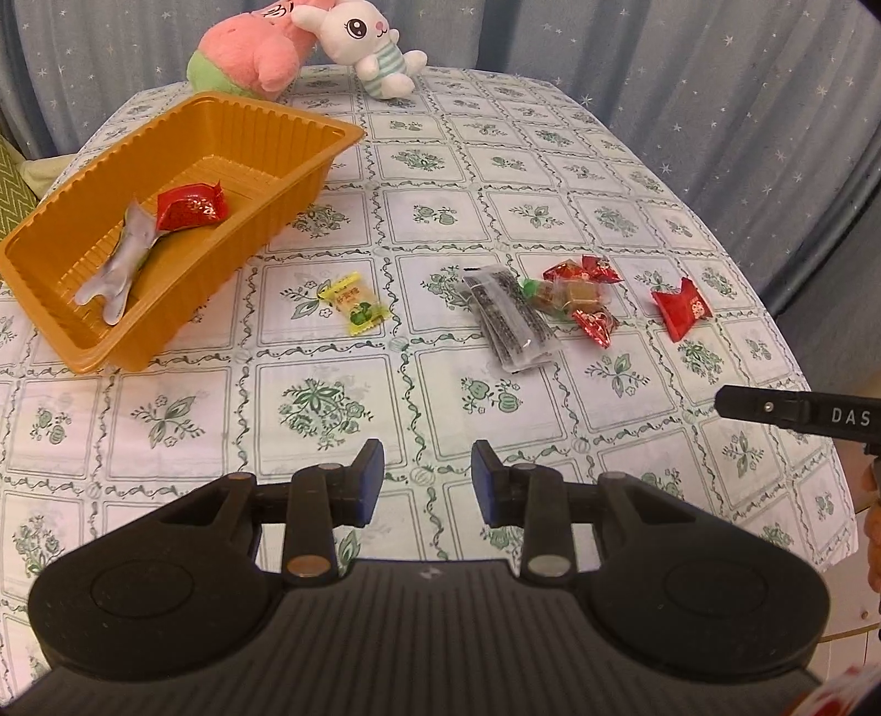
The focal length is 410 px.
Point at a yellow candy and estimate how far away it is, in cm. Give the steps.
Position in the image: (358, 303)
Edges: (341, 313), (372, 289)
Span in the image = √((372 - 341)² + (313 - 289)²) = 39 px
Physical span ≈ 2.7 cm
Distance from the camera = focal length · physical span / span in the image = 410 · 2.7 / 39 = 28.4 cm
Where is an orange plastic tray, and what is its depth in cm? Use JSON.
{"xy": [309, 118], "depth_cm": 29.9}
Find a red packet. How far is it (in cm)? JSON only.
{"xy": [683, 308], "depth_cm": 30.1}
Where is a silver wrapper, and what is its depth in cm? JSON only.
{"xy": [118, 264], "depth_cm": 23.9}
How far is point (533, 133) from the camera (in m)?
0.48
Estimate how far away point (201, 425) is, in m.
0.21
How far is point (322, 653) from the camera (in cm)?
4.1
